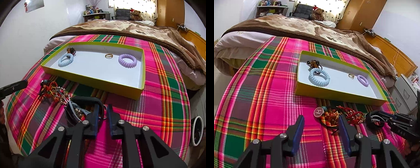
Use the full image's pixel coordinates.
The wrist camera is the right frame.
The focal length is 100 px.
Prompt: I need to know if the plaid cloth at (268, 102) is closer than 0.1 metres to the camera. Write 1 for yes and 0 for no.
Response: 0

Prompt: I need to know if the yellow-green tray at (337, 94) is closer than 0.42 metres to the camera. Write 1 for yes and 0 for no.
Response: 1

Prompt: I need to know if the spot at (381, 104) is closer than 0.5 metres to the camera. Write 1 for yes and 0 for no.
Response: 1

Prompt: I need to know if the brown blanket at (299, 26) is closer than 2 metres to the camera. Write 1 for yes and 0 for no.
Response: 1

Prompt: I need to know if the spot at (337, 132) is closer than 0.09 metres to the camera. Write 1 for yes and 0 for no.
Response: 0

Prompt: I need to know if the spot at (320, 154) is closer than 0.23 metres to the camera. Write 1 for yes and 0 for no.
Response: 1

